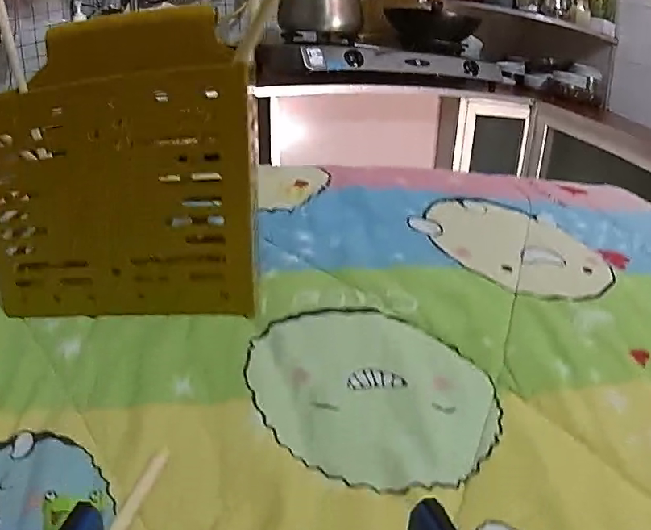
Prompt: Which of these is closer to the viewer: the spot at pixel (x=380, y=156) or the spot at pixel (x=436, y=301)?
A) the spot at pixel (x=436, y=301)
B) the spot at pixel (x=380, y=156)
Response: A

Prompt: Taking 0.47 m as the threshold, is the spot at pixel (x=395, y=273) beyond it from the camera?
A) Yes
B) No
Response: B

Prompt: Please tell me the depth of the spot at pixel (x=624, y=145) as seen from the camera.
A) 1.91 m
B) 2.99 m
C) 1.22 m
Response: C

